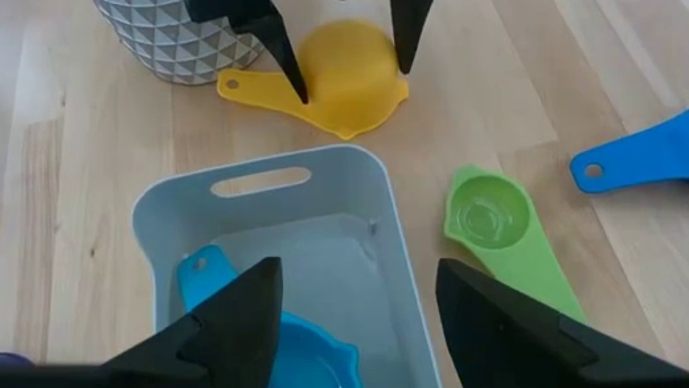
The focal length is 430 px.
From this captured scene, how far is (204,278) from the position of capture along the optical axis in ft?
0.779

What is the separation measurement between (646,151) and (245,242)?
10.47 inches

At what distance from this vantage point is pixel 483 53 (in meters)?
0.348

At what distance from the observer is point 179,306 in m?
0.237

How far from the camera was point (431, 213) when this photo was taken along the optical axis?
11.67 inches

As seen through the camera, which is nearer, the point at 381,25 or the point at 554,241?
the point at 554,241

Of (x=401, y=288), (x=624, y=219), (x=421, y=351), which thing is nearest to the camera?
(x=421, y=351)

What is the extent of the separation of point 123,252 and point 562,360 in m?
0.304

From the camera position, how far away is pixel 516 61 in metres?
0.343

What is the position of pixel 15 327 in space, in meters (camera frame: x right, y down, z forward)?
(-0.227, 0.092, 0.279)

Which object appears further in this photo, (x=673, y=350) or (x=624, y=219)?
(x=624, y=219)

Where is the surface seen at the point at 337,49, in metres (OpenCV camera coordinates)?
(-0.005, -0.102, 0.302)

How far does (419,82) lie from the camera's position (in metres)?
0.341

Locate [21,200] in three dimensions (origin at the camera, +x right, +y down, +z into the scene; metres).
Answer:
(-0.253, 0.005, 0.320)

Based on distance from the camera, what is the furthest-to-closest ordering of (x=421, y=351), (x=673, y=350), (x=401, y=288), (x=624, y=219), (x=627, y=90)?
1. (x=627, y=90)
2. (x=624, y=219)
3. (x=673, y=350)
4. (x=401, y=288)
5. (x=421, y=351)

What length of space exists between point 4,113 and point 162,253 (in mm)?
250

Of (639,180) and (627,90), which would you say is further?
(627,90)

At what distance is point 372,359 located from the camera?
25.8 centimetres

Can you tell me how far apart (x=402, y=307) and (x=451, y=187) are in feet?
0.291

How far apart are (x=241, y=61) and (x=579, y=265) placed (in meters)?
0.292

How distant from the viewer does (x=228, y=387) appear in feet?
0.199

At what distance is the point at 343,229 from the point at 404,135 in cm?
8.7

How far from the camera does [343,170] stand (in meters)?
0.248
